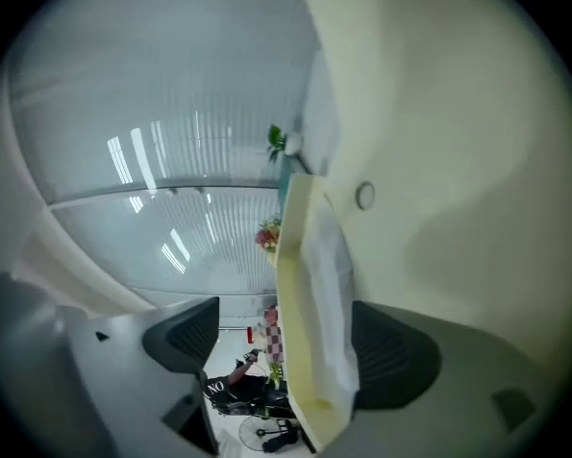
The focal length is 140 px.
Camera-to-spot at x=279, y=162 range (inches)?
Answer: 18.3 inches.
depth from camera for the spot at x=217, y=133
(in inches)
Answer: It's roughly 14.1 inches from the lens.
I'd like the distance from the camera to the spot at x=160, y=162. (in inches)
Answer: The spot at x=160, y=162 sits about 14.6 inches away.
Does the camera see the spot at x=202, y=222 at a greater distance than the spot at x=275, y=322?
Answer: no
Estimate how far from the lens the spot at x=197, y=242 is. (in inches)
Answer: 26.4 inches.
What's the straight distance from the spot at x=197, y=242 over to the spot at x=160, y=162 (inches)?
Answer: Around 16.7 inches.
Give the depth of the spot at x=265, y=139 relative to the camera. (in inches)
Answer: Around 15.7 inches.
